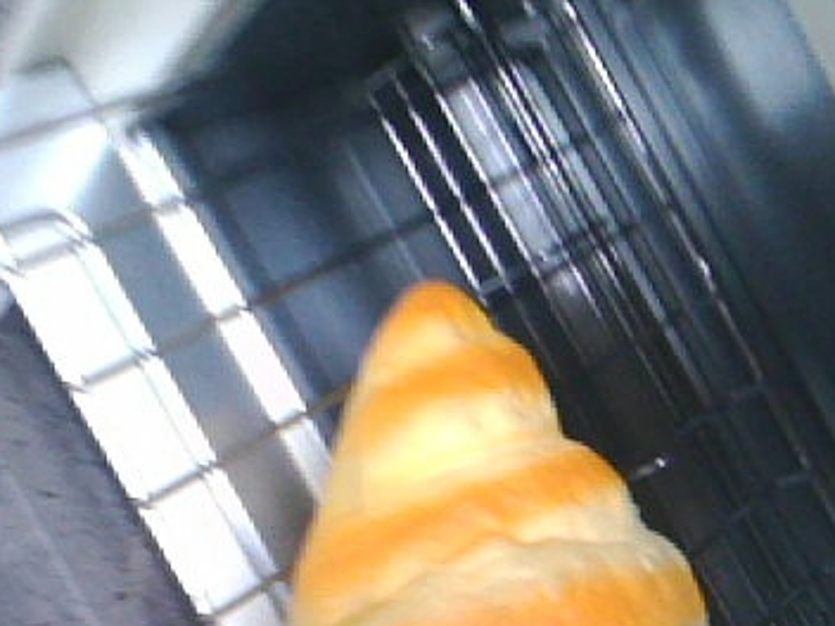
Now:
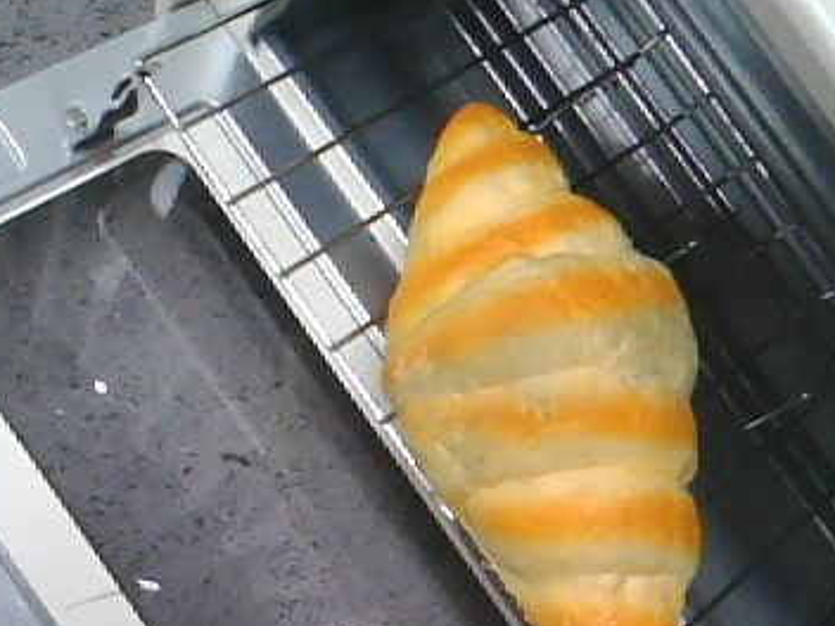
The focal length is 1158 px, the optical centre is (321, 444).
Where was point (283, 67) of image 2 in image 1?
[169, 175]
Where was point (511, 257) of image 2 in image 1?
[488, 538]
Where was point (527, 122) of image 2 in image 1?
[475, 277]
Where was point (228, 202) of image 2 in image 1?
[81, 387]
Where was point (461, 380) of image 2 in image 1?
out of view
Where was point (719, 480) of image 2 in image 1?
out of view
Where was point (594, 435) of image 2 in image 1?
out of view
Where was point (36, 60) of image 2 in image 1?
out of view
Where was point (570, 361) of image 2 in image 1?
out of view
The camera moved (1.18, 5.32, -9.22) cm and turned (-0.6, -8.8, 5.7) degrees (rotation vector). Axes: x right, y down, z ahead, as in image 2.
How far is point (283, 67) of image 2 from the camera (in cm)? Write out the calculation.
In image 1: (169, 175)
Lens distortion: small
With the camera's turn undone = (169, 175) rotated by (0.6, 8.8, -5.7) degrees = (321, 172)
Disparity in y = 172 − 67 = 105 px
Pixels from centre = 172 − 444 = -272 px
Depth = (focal length × move down − pixels from centre × move ahead) / disparity = (1158 × 5.32 − (-272) × (-9.22)) / 105 = (6160.56 − 2507.84) / 105 = 3652.72 / 105 = 34.8 cm
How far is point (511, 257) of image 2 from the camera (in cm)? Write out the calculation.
In image 1: (488, 538)
Lens distortion: small
With the camera's turn undone = (488, 538) rotated by (0.6, 8.8, -5.7) degrees = (683, 502)
Disparity in y = 502 − 257 = 245 px
Pixels from centre = 502 − 444 = 58 px
Depth = (focal length × move down − pixels from centre × move ahead) / disparity = (1158 × 5.32 − 58 × (-9.22)) / 245 = (6160.56 − (-534.76)) / 245 = 6695.32 / 245 = 27.3 cm
